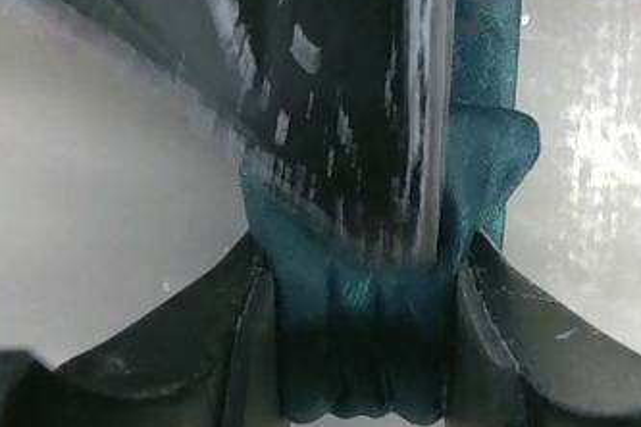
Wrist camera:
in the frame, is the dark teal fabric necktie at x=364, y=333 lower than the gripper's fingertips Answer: yes
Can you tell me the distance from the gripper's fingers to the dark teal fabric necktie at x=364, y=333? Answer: 35 mm
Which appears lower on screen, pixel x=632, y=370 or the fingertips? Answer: pixel x=632, y=370
